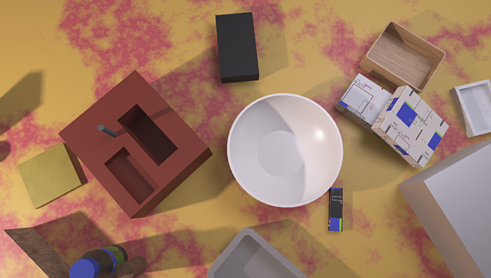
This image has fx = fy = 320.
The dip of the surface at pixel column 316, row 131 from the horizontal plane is 41 deg.
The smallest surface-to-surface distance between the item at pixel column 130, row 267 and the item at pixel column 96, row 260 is 0.5 cm.
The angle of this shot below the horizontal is 78 deg.
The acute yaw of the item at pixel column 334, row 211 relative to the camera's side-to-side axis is 86 deg.
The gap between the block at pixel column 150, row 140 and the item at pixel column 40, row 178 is 2.1 cm.
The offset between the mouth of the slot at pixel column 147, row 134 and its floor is 5.2 cm.
